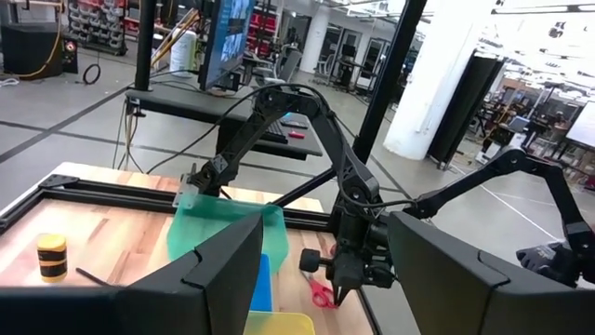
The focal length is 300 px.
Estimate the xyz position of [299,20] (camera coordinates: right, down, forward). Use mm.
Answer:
(-5, -2573, 5133)

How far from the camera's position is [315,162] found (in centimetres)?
358.1

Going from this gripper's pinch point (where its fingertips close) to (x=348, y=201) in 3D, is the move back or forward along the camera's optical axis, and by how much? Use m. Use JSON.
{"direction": "forward", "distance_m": 0.455}

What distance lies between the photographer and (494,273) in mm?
63

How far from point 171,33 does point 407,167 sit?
12.507ft

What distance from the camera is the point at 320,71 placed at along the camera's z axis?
554.4cm

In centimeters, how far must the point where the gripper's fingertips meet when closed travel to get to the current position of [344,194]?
46.6

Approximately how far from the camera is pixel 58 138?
2678mm

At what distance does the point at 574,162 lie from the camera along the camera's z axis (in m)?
4.295

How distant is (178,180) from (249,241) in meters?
0.882

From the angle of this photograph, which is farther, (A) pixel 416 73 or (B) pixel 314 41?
(B) pixel 314 41

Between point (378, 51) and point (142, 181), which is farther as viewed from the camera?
point (378, 51)

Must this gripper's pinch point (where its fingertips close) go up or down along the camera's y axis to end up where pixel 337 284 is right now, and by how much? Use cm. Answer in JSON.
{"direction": "down", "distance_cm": 19.0}

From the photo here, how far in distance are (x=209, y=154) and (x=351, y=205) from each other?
9.039ft

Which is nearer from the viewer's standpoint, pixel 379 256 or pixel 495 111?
pixel 379 256

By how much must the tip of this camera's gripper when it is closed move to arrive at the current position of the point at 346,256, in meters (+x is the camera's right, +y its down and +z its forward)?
(0.080, 0.149, 0.480)

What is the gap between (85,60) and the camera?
501.4 centimetres

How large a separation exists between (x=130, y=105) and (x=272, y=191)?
166.7 centimetres

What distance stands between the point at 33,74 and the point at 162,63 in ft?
11.356

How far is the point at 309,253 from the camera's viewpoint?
62.9 centimetres

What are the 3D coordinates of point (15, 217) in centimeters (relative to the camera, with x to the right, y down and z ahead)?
(-58.0, 9.5, 60.7)

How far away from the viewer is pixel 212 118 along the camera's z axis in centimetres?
114.5

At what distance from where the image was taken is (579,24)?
14.075 feet

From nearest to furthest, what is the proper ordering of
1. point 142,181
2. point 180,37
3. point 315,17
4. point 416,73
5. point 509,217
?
point 142,181 → point 180,37 → point 509,217 → point 416,73 → point 315,17

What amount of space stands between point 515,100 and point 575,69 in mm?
809

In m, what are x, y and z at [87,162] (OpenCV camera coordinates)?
(-1.752, -0.067, 2.462)

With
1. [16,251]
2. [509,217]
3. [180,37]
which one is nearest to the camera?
[16,251]
